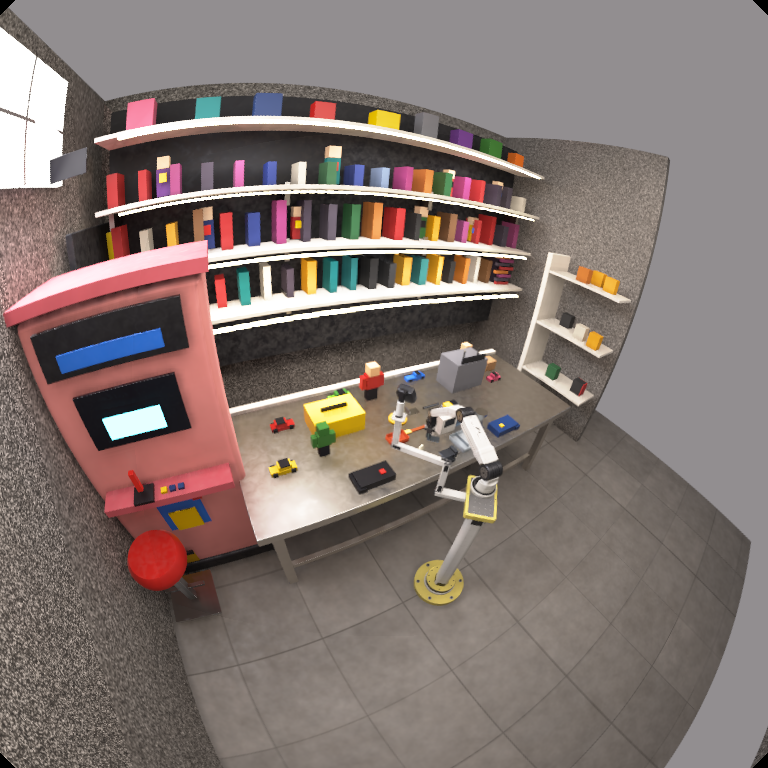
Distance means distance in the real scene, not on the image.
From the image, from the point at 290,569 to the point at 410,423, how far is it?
1.283 m

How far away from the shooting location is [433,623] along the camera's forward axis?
1719 mm

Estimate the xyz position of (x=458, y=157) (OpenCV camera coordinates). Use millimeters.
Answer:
(748, -2274, 2608)

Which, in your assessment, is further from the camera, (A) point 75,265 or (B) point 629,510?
(B) point 629,510

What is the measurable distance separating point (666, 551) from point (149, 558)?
420.1cm

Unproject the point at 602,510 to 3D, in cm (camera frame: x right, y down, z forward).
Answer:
(218.3, 126.4, 251.7)

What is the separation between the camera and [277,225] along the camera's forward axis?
6.670ft

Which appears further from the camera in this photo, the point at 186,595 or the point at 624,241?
the point at 624,241

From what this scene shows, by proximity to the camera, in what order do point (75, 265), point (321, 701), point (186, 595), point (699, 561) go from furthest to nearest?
point (699, 561) → point (186, 595) → point (321, 701) → point (75, 265)

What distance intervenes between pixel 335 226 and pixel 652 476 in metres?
4.423

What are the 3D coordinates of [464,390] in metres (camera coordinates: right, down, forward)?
(0.667, 0.054, 2.605)

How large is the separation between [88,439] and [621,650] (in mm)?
3625

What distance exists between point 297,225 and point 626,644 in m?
4.145

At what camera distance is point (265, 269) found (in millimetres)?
2188

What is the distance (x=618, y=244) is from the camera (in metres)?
2.397

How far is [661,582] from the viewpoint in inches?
68.17

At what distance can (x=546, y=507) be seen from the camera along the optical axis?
8.483ft

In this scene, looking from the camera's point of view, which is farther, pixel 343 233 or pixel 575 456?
pixel 575 456

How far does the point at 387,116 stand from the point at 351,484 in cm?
256.8

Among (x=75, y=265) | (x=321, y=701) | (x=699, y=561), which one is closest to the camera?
(x=75, y=265)

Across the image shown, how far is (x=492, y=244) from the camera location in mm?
3277

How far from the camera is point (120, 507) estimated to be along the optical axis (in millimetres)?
1147

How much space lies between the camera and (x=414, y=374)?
266.3 centimetres
